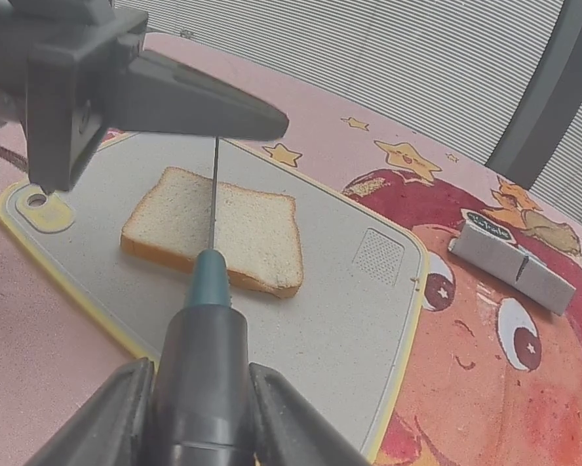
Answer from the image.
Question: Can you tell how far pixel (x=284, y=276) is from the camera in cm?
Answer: Around 19.5 cm.

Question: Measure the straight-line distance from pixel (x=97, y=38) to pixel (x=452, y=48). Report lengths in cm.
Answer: Around 89.8 cm.

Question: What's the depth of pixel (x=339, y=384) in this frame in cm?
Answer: Around 17.0 cm.

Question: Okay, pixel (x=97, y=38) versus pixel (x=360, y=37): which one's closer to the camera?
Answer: Pixel (x=97, y=38).

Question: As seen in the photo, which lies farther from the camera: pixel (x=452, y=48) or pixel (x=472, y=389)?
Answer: Pixel (x=452, y=48).

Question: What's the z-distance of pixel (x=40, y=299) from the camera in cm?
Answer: Around 14.5 cm.

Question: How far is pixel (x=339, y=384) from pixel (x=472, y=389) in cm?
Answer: Around 9.2 cm.

